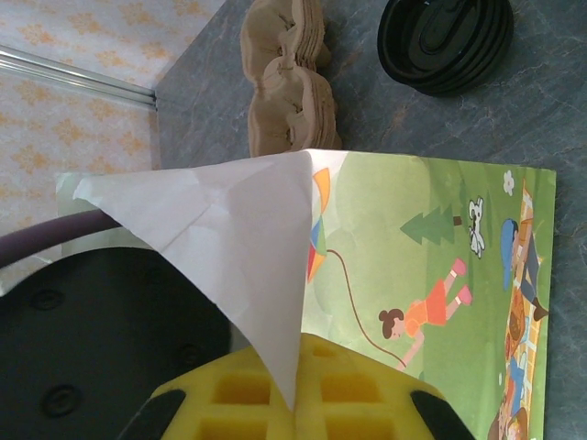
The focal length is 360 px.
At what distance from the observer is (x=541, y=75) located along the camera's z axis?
0.877 ft

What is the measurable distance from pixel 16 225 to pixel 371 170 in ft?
2.398

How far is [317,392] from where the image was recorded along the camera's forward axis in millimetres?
63

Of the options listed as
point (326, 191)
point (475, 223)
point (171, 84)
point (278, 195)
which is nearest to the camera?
point (278, 195)

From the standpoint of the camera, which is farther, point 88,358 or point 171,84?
point 171,84

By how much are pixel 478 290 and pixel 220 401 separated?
147 millimetres

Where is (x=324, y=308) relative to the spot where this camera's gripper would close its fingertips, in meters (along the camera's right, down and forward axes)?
(0.008, -0.006, 0.019)

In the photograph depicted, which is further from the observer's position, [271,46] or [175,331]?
[271,46]

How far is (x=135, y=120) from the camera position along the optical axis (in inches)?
33.00

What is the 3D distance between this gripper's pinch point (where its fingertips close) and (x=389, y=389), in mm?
33

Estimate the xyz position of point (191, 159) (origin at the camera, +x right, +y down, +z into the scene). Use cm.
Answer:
(-19.6, -10.6, 66.3)

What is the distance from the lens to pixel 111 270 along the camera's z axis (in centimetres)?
9.9

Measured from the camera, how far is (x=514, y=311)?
0.671 feet

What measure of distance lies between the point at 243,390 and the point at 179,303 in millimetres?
36

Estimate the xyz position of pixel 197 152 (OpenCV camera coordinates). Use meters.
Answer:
(-0.180, -0.116, 0.647)

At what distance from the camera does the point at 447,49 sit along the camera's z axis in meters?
0.269

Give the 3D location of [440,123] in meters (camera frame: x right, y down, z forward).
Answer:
(0.130, -0.085, 0.322)

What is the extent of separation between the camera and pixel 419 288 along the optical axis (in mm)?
143

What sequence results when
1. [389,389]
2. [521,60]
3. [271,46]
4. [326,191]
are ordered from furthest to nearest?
[271,46], [521,60], [326,191], [389,389]

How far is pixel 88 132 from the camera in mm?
759

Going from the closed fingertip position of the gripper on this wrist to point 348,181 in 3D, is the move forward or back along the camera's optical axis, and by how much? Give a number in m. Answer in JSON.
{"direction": "forward", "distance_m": 0.024}

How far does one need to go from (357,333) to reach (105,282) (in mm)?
80

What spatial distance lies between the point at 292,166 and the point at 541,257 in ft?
0.730

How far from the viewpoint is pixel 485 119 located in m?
0.295

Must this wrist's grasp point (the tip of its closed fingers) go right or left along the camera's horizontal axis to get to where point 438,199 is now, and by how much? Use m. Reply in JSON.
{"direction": "right", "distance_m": 0.060}

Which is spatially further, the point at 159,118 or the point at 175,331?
the point at 159,118

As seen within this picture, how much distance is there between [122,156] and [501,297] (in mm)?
805
